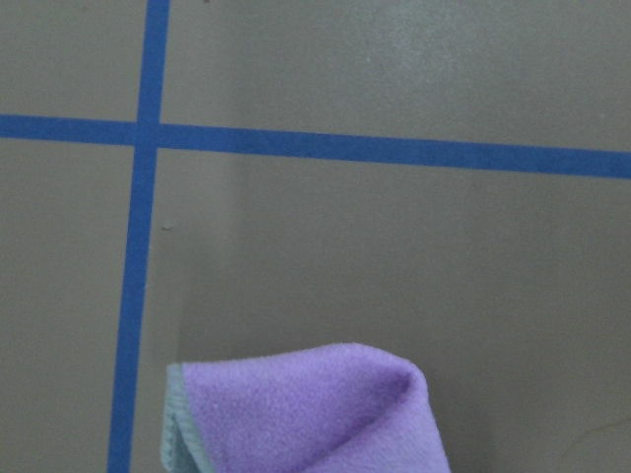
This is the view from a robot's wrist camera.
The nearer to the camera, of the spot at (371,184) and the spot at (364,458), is the spot at (364,458).
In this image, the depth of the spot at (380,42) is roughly 180 millimetres.
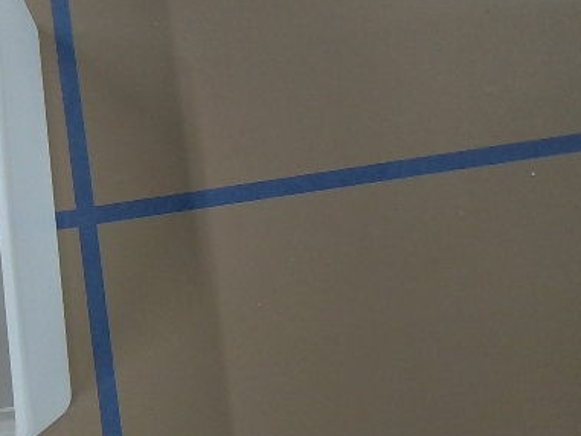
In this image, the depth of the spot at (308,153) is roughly 390 millimetres.
